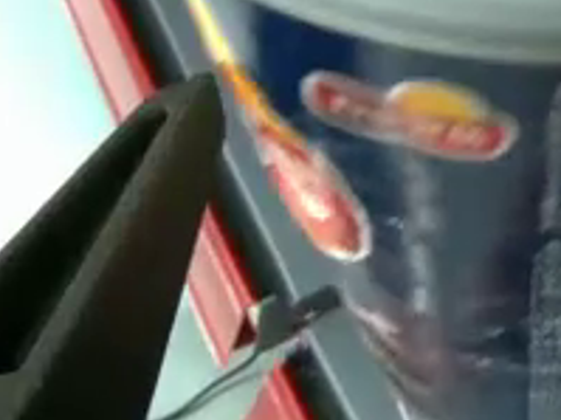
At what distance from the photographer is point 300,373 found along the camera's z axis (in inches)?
10.03

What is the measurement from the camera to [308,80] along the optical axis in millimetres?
62

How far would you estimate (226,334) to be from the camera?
0.923 ft

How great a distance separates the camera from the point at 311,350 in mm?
254
